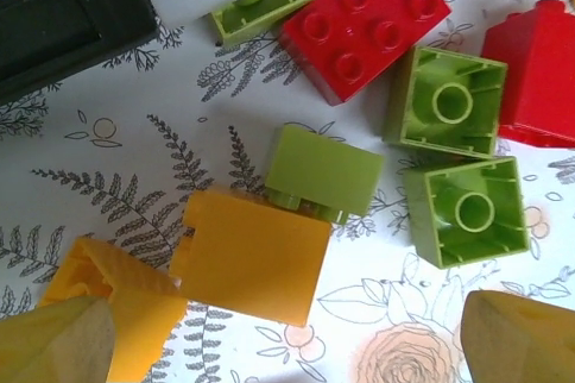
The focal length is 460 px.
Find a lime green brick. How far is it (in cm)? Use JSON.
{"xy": [317, 170], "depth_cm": 13.5}
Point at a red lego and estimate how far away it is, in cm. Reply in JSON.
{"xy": [381, 7], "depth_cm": 14.8}
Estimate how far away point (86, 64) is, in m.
0.132
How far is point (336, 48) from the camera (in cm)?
14.8
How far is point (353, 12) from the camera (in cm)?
14.7
